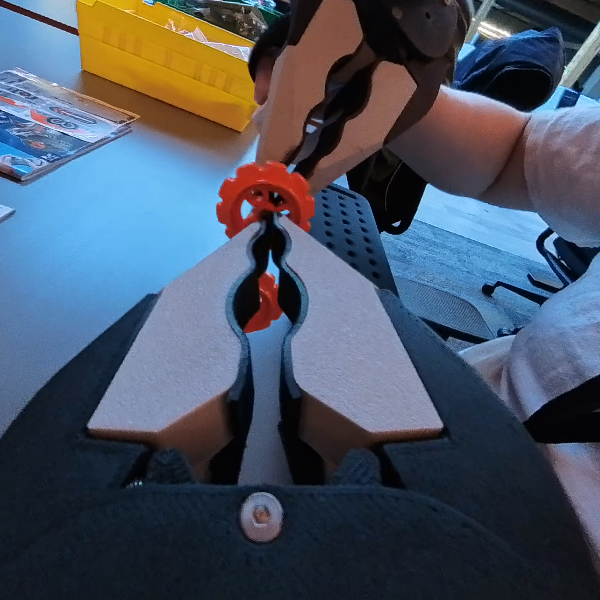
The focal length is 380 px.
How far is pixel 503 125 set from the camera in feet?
1.200

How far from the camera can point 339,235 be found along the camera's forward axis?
1.289 feet

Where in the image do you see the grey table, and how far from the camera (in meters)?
[42, 291], 0.232 meters

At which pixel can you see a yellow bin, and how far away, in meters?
(160, 58), 0.492 meters

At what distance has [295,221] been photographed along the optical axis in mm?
147

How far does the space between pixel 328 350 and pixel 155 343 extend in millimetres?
37

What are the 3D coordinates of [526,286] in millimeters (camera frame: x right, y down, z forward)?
(1345, -108, 2374)

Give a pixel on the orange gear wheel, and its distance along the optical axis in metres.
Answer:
(264, 196), 0.143 metres

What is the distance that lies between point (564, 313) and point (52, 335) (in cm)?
33.7

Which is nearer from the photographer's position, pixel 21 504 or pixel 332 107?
pixel 21 504

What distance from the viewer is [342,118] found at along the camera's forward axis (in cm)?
16.2

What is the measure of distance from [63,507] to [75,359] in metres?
0.029

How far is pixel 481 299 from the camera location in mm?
2047

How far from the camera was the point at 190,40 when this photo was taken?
47.2 cm

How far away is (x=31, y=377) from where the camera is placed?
7.68 inches

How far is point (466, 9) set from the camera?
0.793m

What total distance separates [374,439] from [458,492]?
0.045 ft

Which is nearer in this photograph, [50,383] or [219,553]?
[219,553]

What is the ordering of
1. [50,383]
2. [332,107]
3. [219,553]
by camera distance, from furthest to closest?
[332,107], [50,383], [219,553]

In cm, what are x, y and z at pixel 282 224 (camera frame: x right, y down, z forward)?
(-0.6, -2.6, 12.2)
